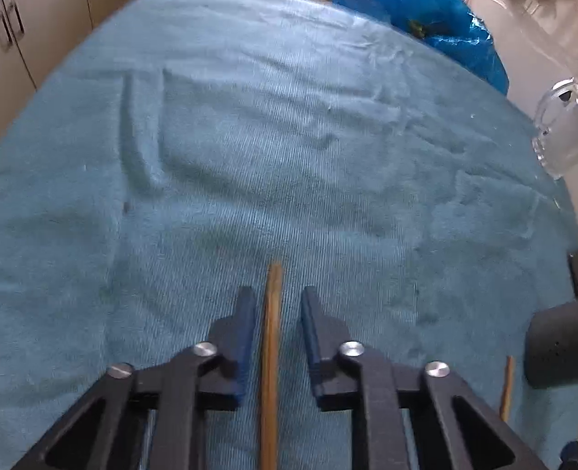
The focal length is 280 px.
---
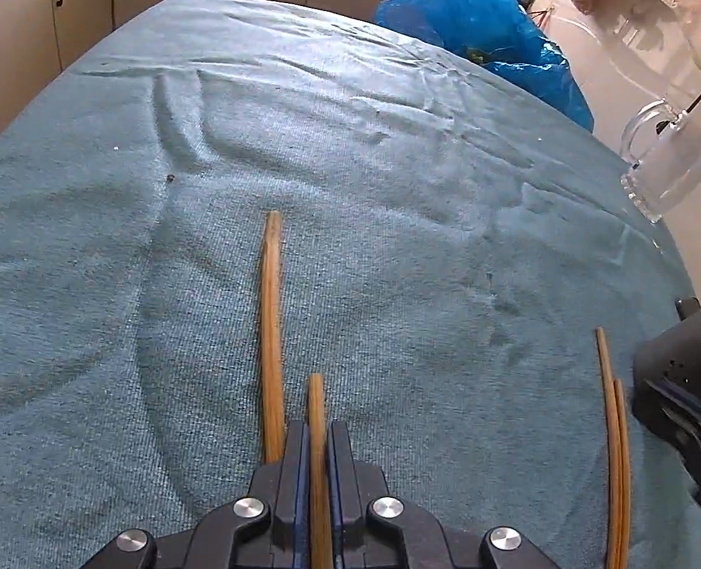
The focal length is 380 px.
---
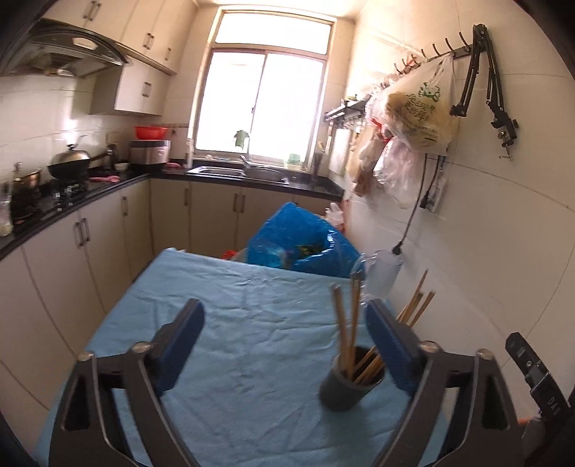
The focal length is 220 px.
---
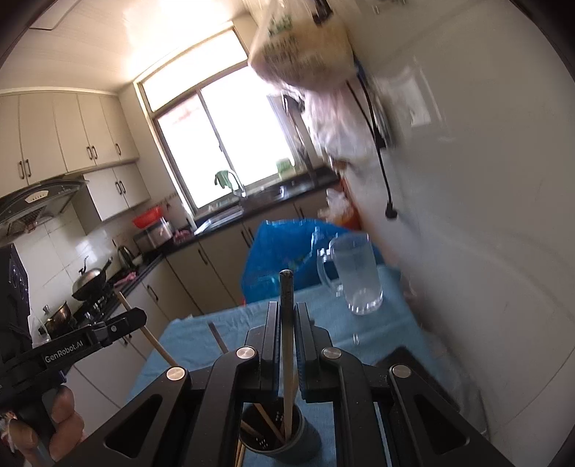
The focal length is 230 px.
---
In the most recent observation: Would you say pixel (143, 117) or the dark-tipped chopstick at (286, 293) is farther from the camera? Pixel (143, 117).
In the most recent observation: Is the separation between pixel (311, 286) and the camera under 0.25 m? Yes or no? No.
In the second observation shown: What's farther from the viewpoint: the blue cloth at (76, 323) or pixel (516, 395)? Pixel (516, 395).
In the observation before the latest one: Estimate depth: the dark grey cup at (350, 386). Approximately 0.246 m.
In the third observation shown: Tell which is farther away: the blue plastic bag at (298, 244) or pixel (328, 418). The blue plastic bag at (298, 244).
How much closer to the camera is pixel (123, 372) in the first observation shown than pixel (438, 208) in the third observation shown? 0.497 m.
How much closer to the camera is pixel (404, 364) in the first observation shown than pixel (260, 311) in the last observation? 0.426 m.
